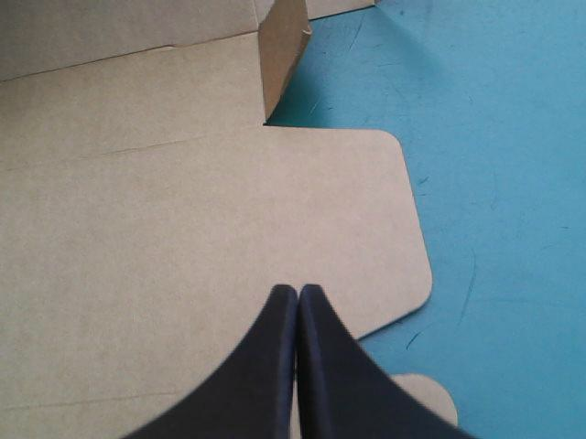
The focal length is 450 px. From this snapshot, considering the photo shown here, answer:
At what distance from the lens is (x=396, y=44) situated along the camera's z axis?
36.0 cm

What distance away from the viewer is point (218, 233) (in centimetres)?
31.6

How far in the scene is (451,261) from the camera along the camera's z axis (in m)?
0.283

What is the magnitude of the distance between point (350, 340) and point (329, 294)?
0.198m

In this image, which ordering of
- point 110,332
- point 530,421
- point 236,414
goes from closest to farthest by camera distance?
point 236,414 → point 530,421 → point 110,332

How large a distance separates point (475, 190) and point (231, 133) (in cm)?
18.1

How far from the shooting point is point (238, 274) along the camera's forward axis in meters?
0.301

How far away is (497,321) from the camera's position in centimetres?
26.4

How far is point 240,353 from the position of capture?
0.084 m

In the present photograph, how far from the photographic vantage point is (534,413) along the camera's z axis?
24.2cm

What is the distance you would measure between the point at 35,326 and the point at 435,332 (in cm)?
26.1

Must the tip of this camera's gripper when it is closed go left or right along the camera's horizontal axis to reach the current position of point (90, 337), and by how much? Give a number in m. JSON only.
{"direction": "left", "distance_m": 0.133}

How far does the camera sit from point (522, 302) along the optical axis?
10.50 inches

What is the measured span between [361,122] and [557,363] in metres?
0.194

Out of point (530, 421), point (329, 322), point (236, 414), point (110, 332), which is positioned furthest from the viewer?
point (110, 332)

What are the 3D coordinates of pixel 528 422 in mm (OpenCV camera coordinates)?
(125, 119, 241)

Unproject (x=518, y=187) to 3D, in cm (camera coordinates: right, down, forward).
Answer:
(14.7, -0.7, 29.6)

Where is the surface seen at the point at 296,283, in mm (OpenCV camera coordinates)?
(3, 55, 291)

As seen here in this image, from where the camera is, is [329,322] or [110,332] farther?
[110,332]

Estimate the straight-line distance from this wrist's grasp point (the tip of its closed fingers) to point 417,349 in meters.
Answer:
0.169

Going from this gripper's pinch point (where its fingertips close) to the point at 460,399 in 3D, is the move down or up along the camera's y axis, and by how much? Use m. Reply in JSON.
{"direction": "down", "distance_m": 0.078}

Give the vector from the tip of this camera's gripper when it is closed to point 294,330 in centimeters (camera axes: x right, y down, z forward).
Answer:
(-0.1, -0.4, -2.7)

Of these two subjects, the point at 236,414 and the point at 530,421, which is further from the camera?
the point at 530,421

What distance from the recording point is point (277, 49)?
32.3 centimetres

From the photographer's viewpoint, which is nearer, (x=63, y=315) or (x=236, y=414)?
(x=236, y=414)

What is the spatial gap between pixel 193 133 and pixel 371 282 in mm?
180

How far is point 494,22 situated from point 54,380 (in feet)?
1.323
